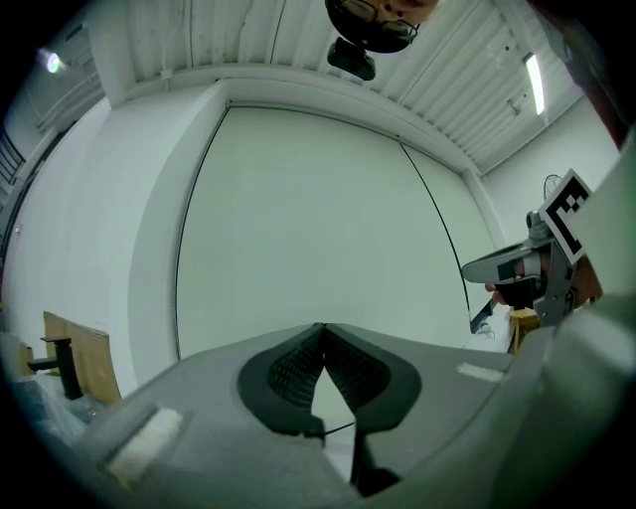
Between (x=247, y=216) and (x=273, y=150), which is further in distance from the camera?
(x=273, y=150)

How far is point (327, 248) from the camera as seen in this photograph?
2.147 ft

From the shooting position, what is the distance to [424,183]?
46.08 inches

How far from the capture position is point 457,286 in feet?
2.825

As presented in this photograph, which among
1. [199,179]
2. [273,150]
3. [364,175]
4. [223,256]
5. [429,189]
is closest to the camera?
[223,256]

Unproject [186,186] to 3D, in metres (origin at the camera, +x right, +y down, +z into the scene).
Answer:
(-0.614, -0.308, 0.525)

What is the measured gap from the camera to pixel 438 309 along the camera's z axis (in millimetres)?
738

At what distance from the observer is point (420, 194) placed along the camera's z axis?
106.1 cm

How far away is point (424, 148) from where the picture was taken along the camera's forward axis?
1490mm

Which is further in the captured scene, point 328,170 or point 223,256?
point 328,170

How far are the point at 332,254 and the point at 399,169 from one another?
1053mm

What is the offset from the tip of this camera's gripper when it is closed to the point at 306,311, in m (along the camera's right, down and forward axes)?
(-0.056, 0.171, 0.435)

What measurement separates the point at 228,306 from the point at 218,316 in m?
0.052

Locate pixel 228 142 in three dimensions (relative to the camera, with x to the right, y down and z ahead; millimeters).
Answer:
(-548, -664, 698)

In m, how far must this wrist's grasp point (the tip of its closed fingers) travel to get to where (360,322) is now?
0.560

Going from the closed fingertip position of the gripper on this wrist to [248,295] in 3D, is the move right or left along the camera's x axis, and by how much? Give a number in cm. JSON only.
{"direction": "left", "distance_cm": 26.4}

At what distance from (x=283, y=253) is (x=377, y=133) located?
1.564 meters

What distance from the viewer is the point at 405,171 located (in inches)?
43.85

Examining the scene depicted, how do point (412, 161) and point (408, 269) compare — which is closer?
point (408, 269)

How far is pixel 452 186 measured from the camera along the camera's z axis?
147.6 cm

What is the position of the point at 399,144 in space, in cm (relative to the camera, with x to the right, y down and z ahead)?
(89.3, -119.7, 132.4)

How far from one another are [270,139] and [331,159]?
40.8 centimetres

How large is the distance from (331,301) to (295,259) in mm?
222

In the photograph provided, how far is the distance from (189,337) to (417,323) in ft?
3.368

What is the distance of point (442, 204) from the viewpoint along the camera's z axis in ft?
3.808

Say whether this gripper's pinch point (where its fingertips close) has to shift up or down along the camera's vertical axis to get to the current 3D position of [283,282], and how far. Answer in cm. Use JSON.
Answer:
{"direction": "down", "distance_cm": 6.1}

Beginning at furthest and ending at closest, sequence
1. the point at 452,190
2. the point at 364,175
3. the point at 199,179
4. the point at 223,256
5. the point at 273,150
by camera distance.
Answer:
the point at 452,190 → the point at 364,175 → the point at 273,150 → the point at 199,179 → the point at 223,256
